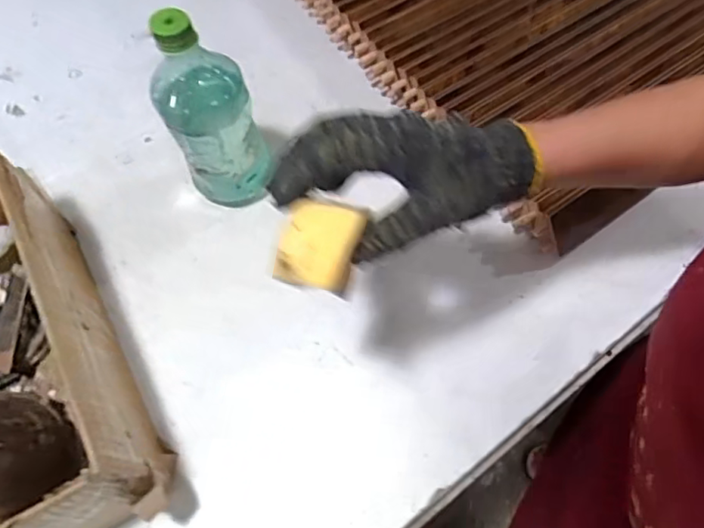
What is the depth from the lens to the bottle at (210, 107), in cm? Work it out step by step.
Edge pixels: (165, 7), (246, 207)
Real size parallel to the image plane ≈ 19.7 cm
Apparent size = sqrt((246 - 165)^2 + (207 - 7)^2) = 216 px
Focal length ≈ 570 px
Distance from the camera = focal length * real size / apparent size = 570 * 19.7 / 216 = 52.0 cm
